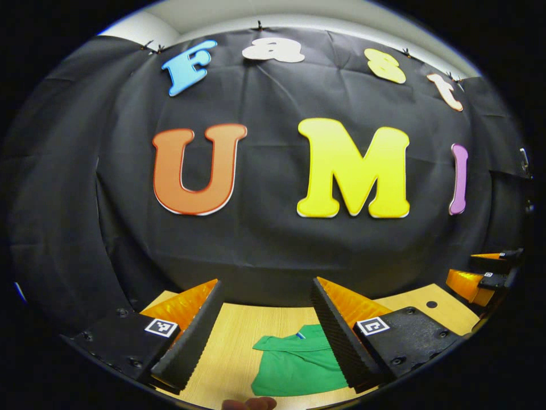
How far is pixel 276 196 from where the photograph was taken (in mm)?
442

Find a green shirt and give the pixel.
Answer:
(298, 364)

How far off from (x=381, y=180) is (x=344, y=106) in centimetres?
25.5

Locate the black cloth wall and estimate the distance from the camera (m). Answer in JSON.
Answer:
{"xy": [270, 245], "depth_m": 0.450}

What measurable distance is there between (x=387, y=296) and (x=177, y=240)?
72.2cm

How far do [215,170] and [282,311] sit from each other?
19.68 inches

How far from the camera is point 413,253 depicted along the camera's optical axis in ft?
1.462

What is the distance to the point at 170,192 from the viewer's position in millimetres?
455

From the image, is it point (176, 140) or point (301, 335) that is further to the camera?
point (176, 140)

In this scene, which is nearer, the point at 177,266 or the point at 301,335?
the point at 301,335

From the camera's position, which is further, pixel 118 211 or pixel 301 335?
pixel 118 211

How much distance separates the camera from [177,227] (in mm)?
456

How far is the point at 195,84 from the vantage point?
0.446m

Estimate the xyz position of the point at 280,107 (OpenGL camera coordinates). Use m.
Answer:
(0.021, 0.304, -0.433)

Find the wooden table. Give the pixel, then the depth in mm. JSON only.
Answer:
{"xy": [230, 341], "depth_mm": 315}

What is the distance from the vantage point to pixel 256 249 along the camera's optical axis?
17.85 inches

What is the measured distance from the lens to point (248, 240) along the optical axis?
45.3 centimetres

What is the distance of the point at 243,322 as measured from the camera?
15.84 inches

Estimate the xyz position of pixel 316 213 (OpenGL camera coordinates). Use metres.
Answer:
(0.106, -0.023, -0.435)

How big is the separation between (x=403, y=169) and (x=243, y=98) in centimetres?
51.5
